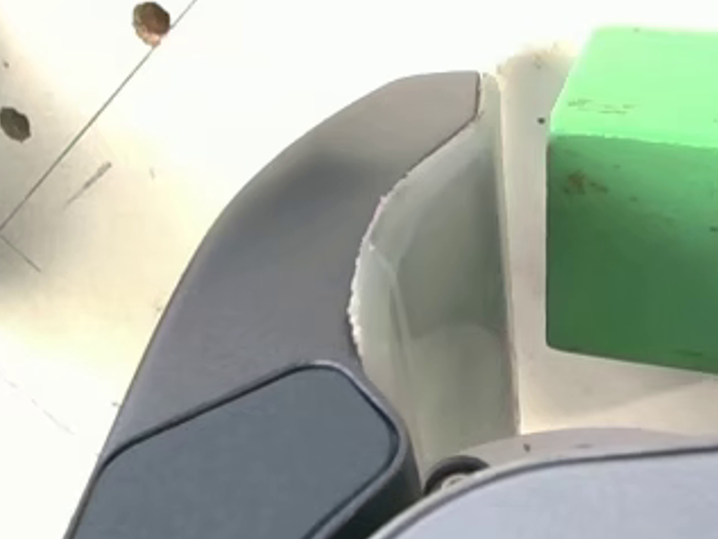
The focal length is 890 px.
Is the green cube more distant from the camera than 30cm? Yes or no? No
